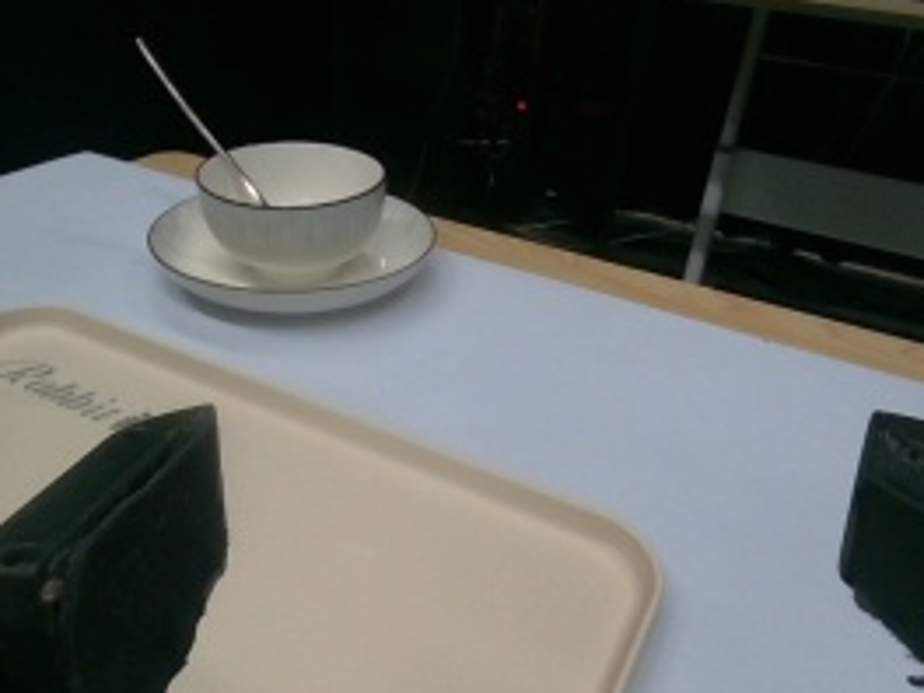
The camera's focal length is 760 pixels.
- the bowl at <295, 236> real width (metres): 0.10
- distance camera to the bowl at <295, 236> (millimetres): 430
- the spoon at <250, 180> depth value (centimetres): 49
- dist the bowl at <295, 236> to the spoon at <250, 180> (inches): 4
